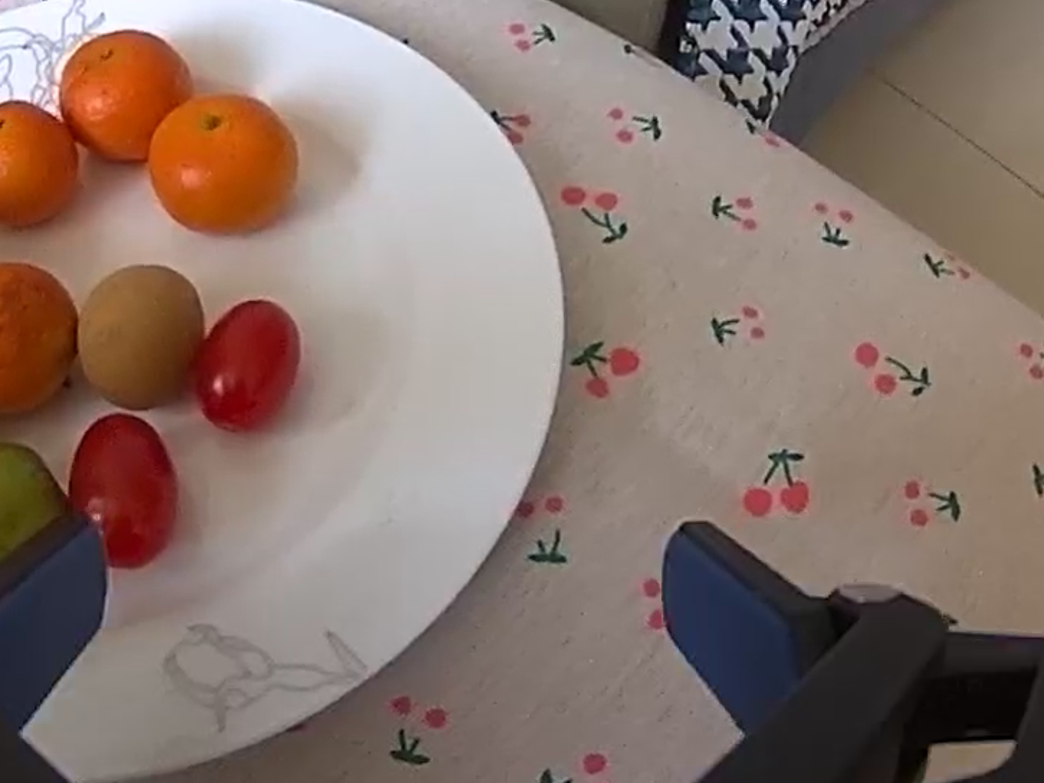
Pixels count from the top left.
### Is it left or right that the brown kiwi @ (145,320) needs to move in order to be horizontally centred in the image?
right

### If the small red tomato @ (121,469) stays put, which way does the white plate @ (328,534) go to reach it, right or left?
left

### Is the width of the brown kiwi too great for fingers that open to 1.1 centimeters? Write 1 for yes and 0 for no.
1

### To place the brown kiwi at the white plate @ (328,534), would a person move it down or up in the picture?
down

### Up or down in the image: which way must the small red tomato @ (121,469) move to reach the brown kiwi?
up

